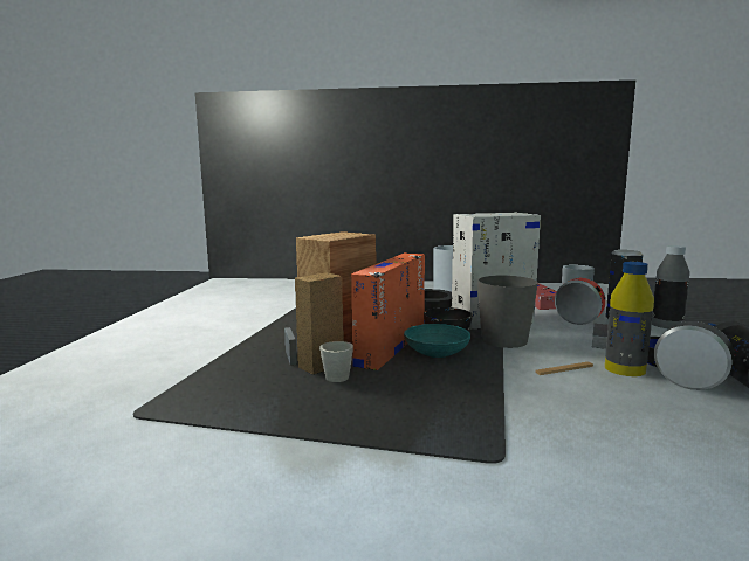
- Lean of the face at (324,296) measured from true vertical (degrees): 0
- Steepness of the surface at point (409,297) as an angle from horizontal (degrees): 90
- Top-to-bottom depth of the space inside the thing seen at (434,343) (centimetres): 3.0
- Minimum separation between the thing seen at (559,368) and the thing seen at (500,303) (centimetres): 9.1
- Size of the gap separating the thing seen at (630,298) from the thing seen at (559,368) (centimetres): 1.6
